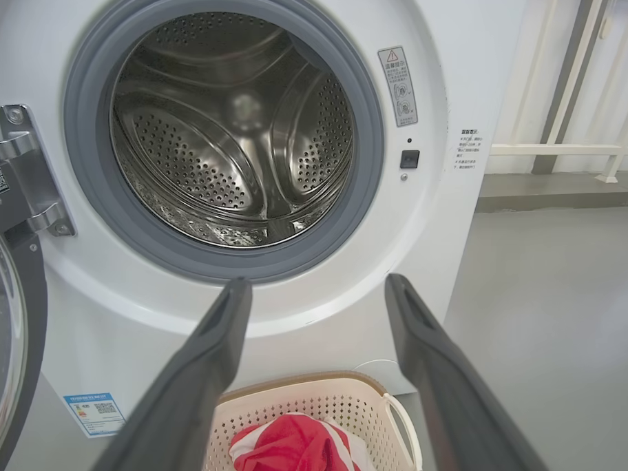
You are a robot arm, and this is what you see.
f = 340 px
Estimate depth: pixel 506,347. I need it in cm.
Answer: Somewhere near 74.6cm.
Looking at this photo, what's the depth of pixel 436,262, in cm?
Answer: It's roughly 46.7cm from the lens.
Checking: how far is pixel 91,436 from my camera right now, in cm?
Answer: Around 54.8cm.
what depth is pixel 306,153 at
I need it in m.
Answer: Its depth is about 0.741m.
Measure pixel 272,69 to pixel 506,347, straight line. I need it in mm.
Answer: 784mm or so.
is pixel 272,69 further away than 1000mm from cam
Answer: no
